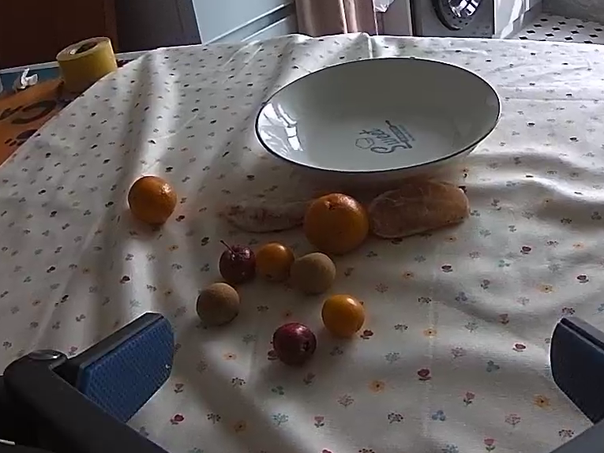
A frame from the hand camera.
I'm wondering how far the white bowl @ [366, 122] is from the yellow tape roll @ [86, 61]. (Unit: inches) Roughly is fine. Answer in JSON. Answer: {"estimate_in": 17}
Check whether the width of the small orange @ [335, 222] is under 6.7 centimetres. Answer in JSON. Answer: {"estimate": true}
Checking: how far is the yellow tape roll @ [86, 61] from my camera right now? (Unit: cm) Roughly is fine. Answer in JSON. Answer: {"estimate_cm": 71}
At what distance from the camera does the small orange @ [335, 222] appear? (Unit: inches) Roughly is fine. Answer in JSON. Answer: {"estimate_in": 15}
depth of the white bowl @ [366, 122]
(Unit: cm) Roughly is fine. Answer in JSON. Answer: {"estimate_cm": 54}
